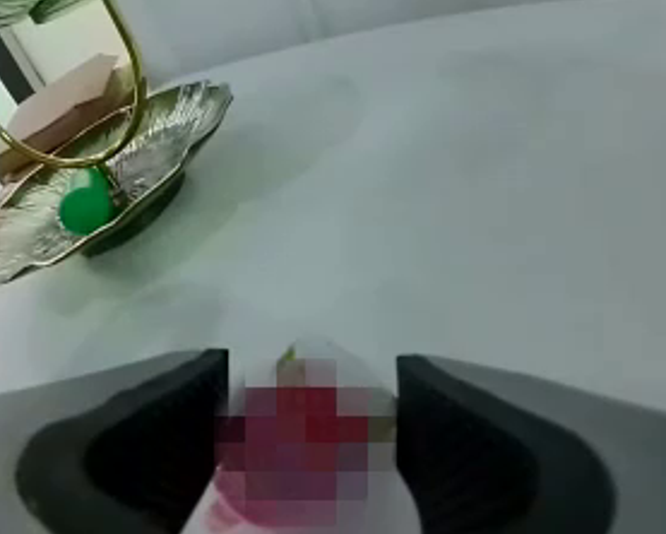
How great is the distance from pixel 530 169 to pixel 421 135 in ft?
0.241

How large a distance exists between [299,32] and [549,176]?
485mm

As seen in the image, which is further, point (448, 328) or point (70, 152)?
point (70, 152)

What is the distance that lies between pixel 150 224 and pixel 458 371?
22.9 centimetres

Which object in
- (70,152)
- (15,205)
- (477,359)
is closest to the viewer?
(477,359)

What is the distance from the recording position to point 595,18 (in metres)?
0.254

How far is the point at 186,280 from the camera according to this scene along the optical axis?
0.657 ft

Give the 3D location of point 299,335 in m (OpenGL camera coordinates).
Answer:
(-0.014, -0.030, -0.160)

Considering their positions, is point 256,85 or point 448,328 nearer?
point 448,328

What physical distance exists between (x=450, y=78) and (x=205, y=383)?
0.272 metres

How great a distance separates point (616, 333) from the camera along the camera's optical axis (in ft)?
0.388

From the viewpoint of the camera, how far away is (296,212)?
0.687 feet

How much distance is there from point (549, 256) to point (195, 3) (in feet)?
2.028

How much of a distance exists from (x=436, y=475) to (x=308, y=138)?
8.99 inches

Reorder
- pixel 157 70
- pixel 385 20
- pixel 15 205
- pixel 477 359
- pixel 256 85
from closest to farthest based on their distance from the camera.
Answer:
pixel 477 359 → pixel 15 205 → pixel 256 85 → pixel 385 20 → pixel 157 70

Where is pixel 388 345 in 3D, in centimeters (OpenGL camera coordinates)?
(2.2, -3.1, -14.6)

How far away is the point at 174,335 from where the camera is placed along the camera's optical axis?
178mm

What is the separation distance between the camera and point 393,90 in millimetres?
270

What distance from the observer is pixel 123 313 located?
0.649 ft

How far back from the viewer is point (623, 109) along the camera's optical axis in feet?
0.583

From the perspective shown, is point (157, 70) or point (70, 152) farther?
point (157, 70)

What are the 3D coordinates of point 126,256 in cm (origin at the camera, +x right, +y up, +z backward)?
(-14.3, 0.3, -23.1)

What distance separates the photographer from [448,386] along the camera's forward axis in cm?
9.4
